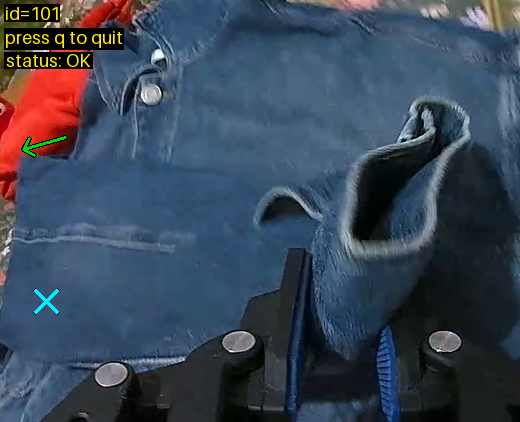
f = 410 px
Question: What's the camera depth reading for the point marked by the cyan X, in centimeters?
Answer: 28.1

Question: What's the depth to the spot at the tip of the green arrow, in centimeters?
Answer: 45.2

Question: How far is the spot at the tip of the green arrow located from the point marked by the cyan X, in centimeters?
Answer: 25.7

